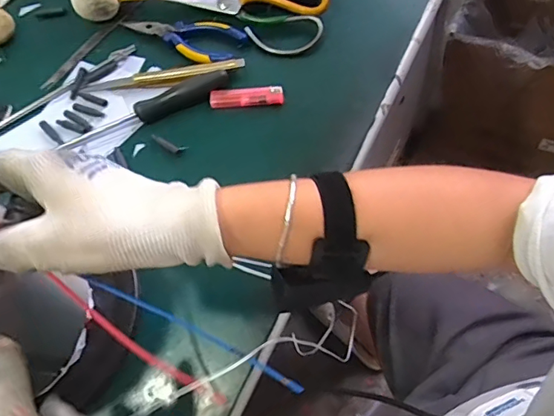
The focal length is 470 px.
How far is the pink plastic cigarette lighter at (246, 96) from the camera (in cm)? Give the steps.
Edge pixels: (209, 100), (284, 95)
Actual size ~ 8.1 cm
Size in pixels = sqrt((284 - 209)**2 + (100 - 95)**2) = 75 px
Distance from the camera = focal length * actual size / size in pixels = 470 * 8.1 / 75 = 50.8 cm
